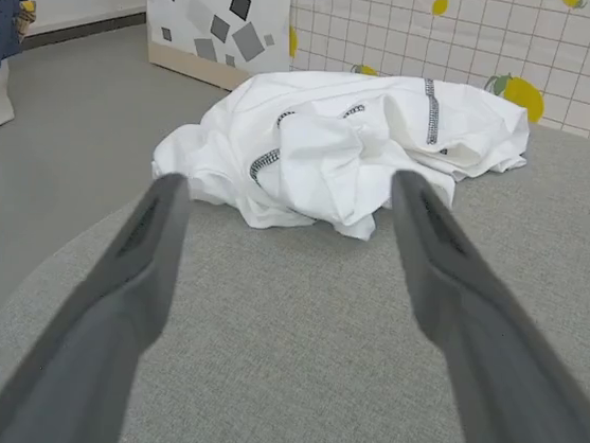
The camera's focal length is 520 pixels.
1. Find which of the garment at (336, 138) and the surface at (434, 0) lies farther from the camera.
The surface at (434, 0)
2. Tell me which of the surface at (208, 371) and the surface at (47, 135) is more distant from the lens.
The surface at (47, 135)
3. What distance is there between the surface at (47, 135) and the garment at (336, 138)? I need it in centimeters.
110.3cm
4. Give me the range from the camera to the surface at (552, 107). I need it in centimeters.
101.2cm
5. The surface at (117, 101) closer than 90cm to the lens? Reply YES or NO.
NO
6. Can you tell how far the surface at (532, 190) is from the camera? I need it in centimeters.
43.2cm
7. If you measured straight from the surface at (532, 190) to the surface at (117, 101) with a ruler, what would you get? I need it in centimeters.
123.6cm
